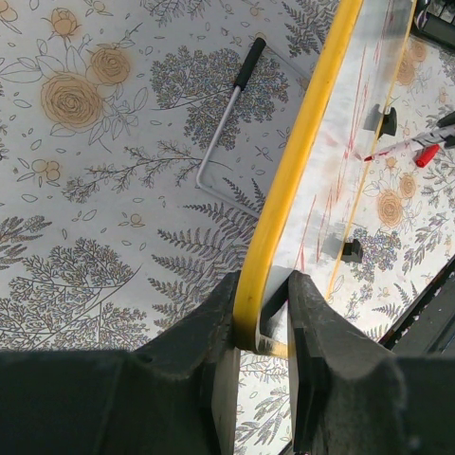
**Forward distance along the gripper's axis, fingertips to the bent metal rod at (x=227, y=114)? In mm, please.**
~219 millimeters

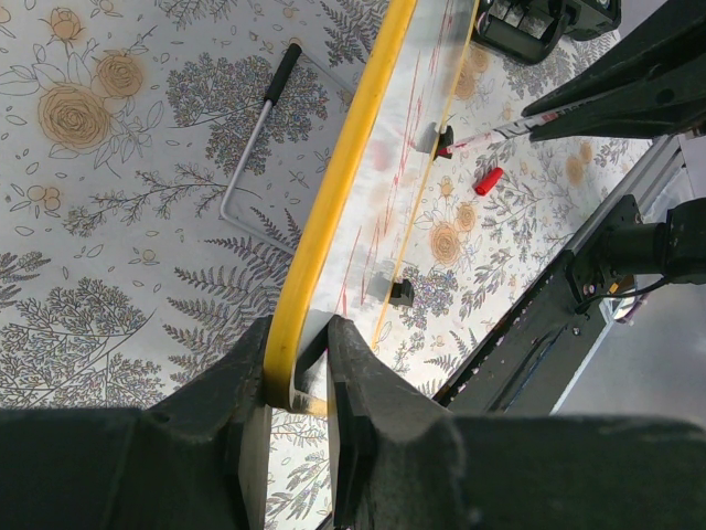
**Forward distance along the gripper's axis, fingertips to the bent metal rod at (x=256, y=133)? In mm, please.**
~216 millimeters

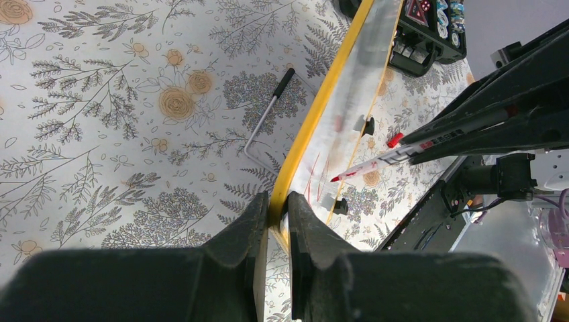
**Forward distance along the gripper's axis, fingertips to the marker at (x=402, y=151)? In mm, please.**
~57 millimeters

